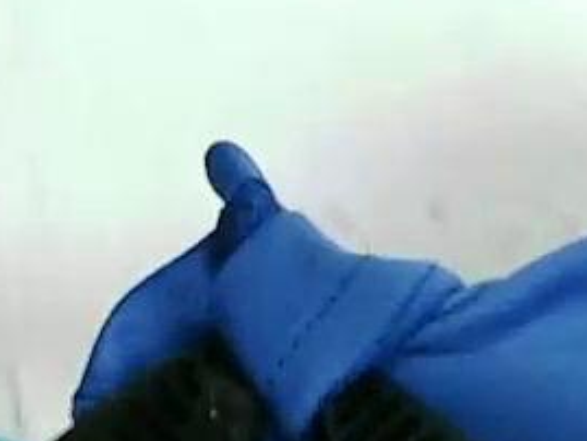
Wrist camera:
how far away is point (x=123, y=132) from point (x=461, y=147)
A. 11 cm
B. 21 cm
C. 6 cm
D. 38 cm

A

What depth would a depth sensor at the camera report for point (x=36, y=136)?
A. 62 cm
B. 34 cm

B

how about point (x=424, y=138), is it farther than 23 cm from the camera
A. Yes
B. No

A

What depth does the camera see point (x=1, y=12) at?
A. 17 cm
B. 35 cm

B

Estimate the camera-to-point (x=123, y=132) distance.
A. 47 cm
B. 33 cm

B

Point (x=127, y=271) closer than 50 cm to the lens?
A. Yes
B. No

A

